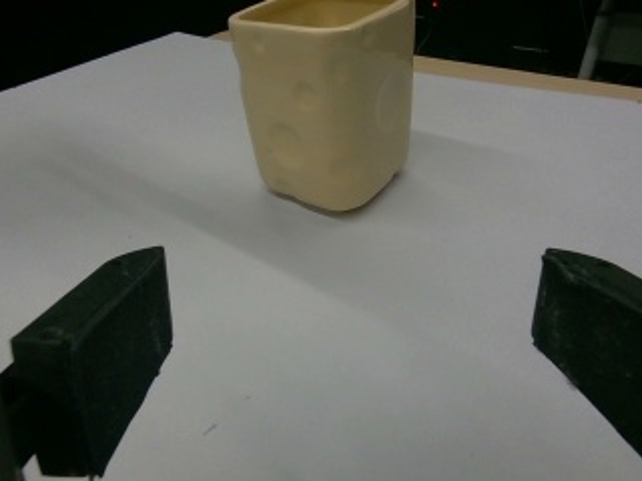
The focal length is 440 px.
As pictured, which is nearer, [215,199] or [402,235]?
[402,235]

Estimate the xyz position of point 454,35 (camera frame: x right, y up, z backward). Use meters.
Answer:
(0.592, 0.915, -1.939)

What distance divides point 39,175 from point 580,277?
391 millimetres

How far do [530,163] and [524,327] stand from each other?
0.147 m

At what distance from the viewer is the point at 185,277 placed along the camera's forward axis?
243mm

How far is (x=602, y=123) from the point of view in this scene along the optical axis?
333 millimetres

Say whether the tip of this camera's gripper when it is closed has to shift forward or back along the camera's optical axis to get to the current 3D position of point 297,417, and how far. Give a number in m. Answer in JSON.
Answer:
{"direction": "forward", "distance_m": 0.063}

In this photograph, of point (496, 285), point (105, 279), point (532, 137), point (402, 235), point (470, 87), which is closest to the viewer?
point (105, 279)

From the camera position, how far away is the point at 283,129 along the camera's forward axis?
0.802 feet

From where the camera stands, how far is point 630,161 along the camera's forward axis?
0.957 ft

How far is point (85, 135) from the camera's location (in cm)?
39.9

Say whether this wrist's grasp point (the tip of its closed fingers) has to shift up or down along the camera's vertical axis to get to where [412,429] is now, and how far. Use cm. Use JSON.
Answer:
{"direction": "down", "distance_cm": 6.7}

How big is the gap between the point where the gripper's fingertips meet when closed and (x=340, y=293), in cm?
11.4

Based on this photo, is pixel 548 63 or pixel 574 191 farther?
pixel 548 63

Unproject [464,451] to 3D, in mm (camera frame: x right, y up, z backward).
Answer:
(52, -77, -160)

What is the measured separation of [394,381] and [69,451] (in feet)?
0.463

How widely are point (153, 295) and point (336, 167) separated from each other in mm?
172

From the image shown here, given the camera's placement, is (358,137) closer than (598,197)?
Yes

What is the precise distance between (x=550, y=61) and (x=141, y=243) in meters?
1.987

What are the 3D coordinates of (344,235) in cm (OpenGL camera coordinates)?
(1.3, 0.3, -25.9)

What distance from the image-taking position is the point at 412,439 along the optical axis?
165 mm

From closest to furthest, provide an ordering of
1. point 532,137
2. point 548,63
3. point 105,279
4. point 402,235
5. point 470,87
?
point 105,279 → point 402,235 → point 532,137 → point 470,87 → point 548,63

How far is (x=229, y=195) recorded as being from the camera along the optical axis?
0.989ft

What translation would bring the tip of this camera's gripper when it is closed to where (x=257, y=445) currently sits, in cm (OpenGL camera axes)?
(-3.1, -7.3, -5.6)

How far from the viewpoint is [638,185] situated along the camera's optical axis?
0.271m

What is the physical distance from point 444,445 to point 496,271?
0.099 m

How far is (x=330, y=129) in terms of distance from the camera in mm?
228
